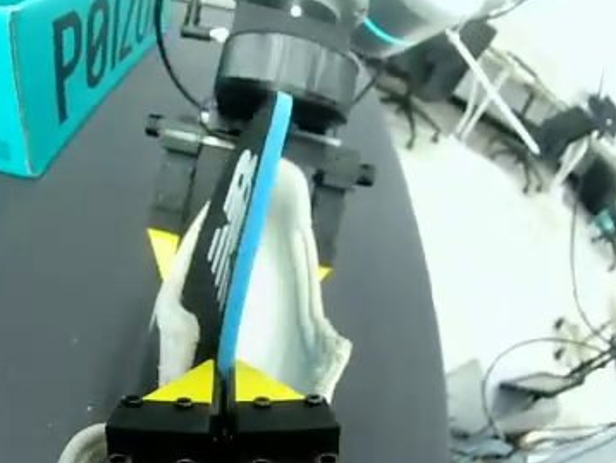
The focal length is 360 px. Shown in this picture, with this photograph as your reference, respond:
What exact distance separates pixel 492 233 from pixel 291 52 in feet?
7.246

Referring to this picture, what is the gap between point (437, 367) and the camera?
0.294 metres

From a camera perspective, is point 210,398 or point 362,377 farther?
point 362,377

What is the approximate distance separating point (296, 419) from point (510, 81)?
133.50 inches

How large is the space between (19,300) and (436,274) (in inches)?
63.95

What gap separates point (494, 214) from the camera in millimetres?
2207

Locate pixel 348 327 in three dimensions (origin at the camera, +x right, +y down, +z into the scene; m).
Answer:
(0.034, 0.076, 0.284)

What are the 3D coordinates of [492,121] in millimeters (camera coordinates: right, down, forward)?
(1855, -1029, 3117)

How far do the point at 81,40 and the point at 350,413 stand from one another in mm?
383

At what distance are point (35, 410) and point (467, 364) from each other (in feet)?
3.454

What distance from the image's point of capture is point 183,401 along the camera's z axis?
86mm

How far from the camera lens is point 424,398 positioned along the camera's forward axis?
26.8 cm

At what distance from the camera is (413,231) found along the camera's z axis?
39.7cm

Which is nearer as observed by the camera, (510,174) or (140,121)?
(140,121)

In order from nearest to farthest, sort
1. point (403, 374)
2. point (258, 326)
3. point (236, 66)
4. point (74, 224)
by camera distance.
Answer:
point (236, 66), point (258, 326), point (74, 224), point (403, 374)

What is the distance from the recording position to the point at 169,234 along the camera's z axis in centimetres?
21.1

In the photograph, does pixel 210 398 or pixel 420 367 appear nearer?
pixel 210 398

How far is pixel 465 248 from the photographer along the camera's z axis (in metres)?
1.819

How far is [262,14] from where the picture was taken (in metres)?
0.170

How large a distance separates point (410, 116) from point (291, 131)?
90.44 inches

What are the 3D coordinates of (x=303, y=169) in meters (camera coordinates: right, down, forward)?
(-0.002, -0.037, 0.215)

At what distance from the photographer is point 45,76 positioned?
212 mm

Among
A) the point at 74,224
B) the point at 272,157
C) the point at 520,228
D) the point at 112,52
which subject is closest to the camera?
the point at 272,157
